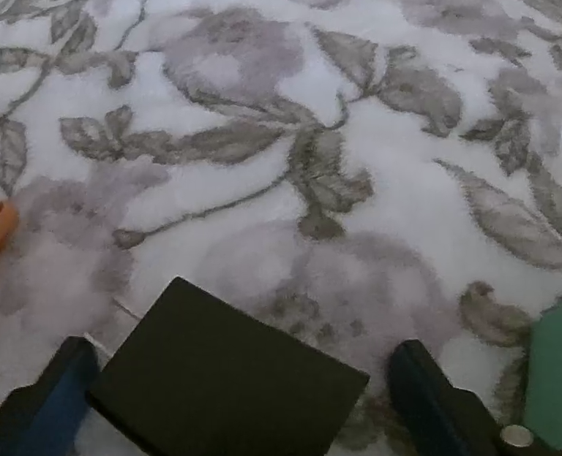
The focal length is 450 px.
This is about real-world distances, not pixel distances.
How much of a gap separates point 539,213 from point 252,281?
10.7 centimetres

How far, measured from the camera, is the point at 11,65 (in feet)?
0.568

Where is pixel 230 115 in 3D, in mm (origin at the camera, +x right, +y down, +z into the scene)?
(-18, -40, 157)

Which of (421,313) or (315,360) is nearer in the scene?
(315,360)

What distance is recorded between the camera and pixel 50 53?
0.177 meters

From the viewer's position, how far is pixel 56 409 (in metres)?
0.082

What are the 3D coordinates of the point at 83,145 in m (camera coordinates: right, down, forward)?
(-0.071, -0.030, 0.149)

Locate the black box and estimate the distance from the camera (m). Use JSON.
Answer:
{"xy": [230, 407], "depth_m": 0.086}

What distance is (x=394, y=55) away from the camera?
0.537 ft

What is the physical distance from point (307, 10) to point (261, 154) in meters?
0.093

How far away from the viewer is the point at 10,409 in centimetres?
7.3

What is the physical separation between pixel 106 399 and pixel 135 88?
120mm

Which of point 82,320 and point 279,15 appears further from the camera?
point 279,15

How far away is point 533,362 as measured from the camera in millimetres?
114

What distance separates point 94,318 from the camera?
0.120 m

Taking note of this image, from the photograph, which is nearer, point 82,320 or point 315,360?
point 315,360

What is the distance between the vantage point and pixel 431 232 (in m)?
0.139

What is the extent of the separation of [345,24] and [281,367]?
163 millimetres
